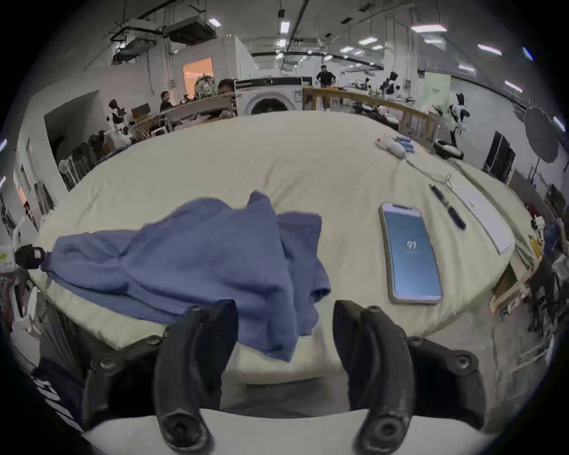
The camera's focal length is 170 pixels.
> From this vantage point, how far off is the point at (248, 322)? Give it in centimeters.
The point at (248, 322) lies at roughly 13.3 cm from the camera.
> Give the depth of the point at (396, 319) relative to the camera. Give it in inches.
Measured from the camera, the point at (396, 319) is 4.9 in away.
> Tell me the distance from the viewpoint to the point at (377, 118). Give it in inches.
The camera sees the point at (377, 118) at a depth of 119.3 in.
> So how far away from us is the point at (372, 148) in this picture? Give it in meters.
Along the camera's viewing axis, the point at (372, 148) is 0.421 m out.
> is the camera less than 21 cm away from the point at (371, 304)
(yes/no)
yes
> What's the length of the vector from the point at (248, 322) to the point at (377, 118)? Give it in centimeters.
The point at (248, 322) and the point at (377, 118) sit about 453.3 cm from each other.
